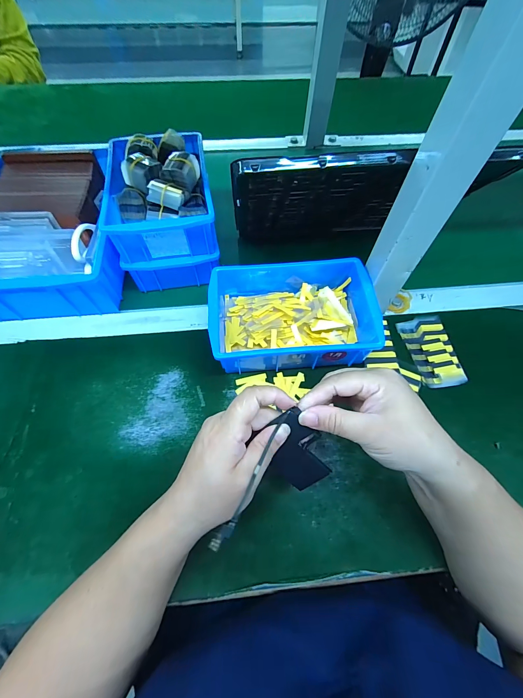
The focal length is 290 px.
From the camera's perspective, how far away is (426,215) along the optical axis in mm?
279

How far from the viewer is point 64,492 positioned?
0.311 metres

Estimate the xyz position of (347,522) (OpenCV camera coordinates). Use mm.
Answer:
(89, 179, 302)

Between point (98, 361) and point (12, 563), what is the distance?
0.713 feet

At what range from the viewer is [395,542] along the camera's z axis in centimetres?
29.6

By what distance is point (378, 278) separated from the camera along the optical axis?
356 mm

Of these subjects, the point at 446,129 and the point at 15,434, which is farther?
the point at 15,434

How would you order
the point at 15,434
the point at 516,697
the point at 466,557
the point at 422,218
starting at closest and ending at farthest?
1. the point at 516,697
2. the point at 466,557
3. the point at 422,218
4. the point at 15,434

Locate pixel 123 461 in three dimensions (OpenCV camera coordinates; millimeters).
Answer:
(-155, 125, 327)

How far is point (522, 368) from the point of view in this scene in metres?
0.396

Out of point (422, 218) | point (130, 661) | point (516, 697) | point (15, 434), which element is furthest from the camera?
point (15, 434)

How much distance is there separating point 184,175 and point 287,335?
240mm

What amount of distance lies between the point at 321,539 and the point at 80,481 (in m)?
0.262

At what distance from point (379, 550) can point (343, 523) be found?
0.041 meters

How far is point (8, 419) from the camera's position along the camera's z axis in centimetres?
34.6

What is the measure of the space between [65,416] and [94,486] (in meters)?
0.095

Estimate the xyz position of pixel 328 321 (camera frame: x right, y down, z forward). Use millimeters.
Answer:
(89, -37, 388)

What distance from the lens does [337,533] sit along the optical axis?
0.297 m

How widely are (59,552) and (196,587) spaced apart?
0.458 feet

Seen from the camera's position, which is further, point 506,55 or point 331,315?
point 331,315

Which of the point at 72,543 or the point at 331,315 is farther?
the point at 331,315

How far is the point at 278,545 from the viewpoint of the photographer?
0.291m

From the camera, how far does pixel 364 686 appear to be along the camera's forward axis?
181 mm
